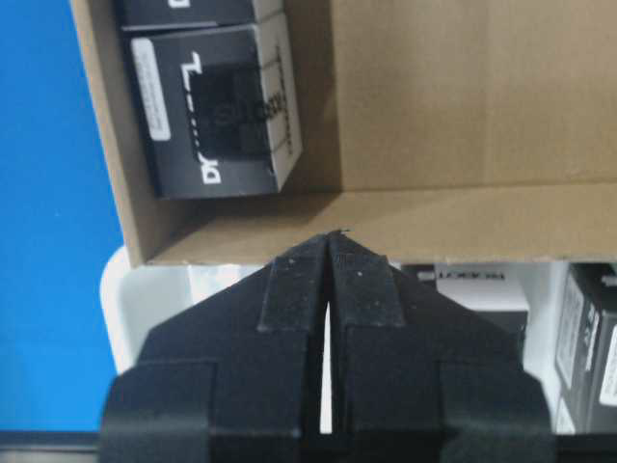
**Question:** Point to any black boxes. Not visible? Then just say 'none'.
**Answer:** [214, 107]

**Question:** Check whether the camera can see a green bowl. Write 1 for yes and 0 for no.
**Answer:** 0

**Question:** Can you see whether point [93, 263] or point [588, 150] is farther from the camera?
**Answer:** point [93, 263]

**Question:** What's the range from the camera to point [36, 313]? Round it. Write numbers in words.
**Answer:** thirty-three centimetres

